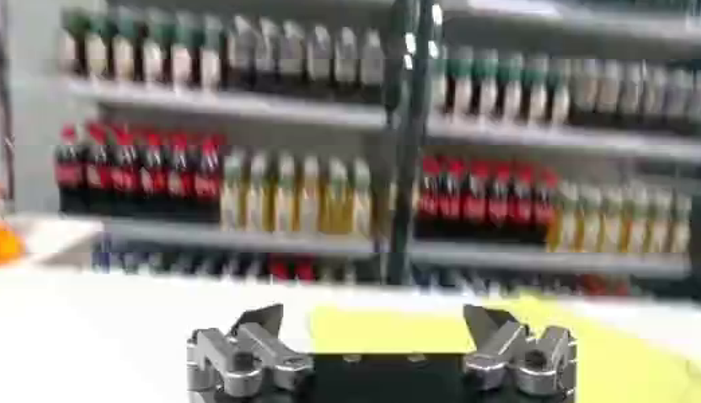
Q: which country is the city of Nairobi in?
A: Nairobi is in Kenya.
Q: When you look at this photo, can you tell me which of the two, point (90,65) or point (647,101), is positioned farther away from the camera that took it? Tell me briefly.
A: Point (647,101) is the farther one.
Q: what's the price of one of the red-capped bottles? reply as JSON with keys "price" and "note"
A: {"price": null, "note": "can't tell the price from this photo"}
Q: What's the depth to point (553,157)? (Unit: cm) Tell me briefly.
A: Somewhere near 130.6 cm.
Q: At what distance from the camera does the point seen at (643,383) appear? (Unit: cm) Tell me briefly.
A: Looks like 43.6 cm.
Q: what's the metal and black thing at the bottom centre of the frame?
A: a robot gripper
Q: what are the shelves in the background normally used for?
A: storing and displaying goods
